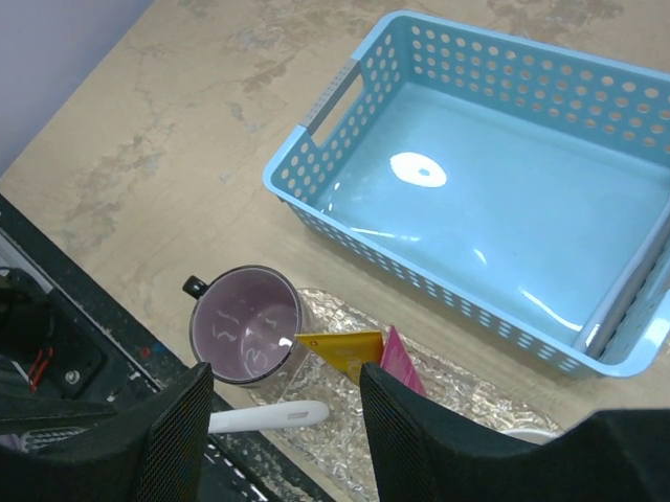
- finger-to-handle near (293, 413) gap: 13.2 cm
- fingertips to the white toothbrush near (595, 334) along approach axis: 11.9 cm
- sideways alignment to the white toothbrush near (595, 334): Right: 22.4 cm
